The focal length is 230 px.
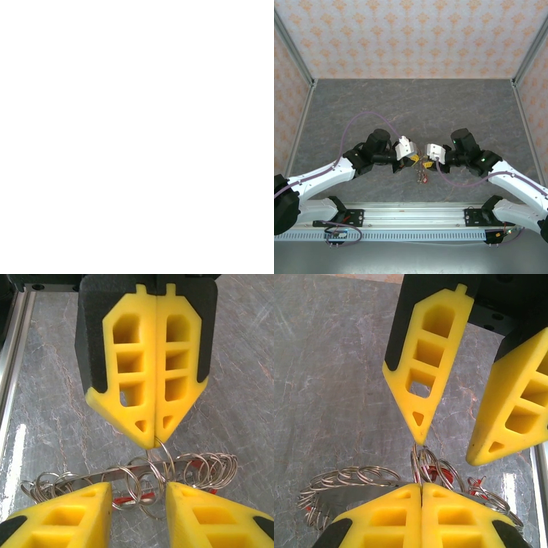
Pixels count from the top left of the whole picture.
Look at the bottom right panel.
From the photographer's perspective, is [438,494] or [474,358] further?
[474,358]

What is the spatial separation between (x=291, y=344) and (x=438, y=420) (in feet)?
0.987

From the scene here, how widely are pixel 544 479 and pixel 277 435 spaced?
1.110 ft

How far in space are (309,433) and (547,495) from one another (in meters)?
0.300

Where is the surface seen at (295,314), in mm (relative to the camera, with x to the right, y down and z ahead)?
(-236, -199, 466)

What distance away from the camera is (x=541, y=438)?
8.8cm

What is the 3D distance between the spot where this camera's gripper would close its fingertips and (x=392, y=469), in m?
0.179

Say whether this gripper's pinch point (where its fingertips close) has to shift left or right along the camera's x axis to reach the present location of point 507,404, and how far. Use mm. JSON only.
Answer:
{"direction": "right", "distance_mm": 33}

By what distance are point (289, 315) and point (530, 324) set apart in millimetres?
500

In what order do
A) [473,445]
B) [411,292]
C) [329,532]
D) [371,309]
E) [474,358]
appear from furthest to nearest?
[371,309] → [474,358] → [473,445] → [411,292] → [329,532]

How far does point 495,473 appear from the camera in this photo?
0.263 m

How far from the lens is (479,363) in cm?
37.9

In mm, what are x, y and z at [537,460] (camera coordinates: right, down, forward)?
(160, 62, 275)

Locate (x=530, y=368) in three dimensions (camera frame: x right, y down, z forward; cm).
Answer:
(4.4, -1.5, 8.0)

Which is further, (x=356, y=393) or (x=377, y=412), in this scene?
(x=356, y=393)

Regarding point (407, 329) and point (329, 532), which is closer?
point (329, 532)

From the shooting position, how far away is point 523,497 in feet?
0.810

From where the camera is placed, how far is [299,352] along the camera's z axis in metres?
0.393

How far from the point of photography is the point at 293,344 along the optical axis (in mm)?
406

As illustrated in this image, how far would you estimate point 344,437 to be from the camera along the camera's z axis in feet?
0.962

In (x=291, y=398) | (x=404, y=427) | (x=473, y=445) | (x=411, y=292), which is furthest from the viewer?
(x=291, y=398)

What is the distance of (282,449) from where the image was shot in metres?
0.282

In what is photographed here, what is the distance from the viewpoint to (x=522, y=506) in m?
0.241

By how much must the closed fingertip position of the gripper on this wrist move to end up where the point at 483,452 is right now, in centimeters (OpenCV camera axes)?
(2.6, -1.7, 0.1)

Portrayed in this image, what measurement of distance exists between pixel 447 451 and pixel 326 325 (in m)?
0.343

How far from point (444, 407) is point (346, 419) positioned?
138 millimetres

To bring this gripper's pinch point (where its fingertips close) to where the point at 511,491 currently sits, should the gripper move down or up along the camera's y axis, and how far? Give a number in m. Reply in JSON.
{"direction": "down", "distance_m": 0.057}
